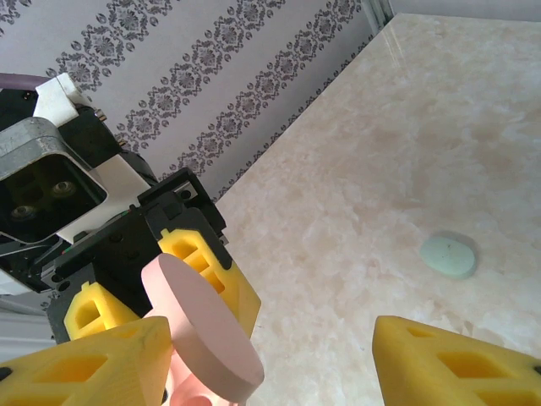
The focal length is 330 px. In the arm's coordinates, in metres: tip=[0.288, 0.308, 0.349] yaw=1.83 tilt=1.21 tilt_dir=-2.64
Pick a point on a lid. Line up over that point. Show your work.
Lid: pixel (203, 330)
Where the gripper would land: below the picture
Error right in the picture: about -0.018 m
Error up in the picture: about 0.002 m
Picture right, in the arm's axes = (cos(yaw), sin(yaw)) = (cos(1.83), sin(1.83)) = (-0.256, 0.967)
Picture up, in the arm's axes = (-sin(yaw), cos(yaw)) = (-0.967, -0.256)
Move = error right * picture right + error up * picture up = -0.018 * (-0.256, 0.967) + 0.002 * (-0.967, -0.256) = (0.003, -0.018) m
Goal = tip + move = (0.288, 0.308) + (0.003, -0.018) = (0.291, 0.290) m
Distance to move = sqrt(0.003^2 + (-0.018)^2) = 0.018 m
Already lined up (within 0.02 m)? 0.018 < 0.02, so yes
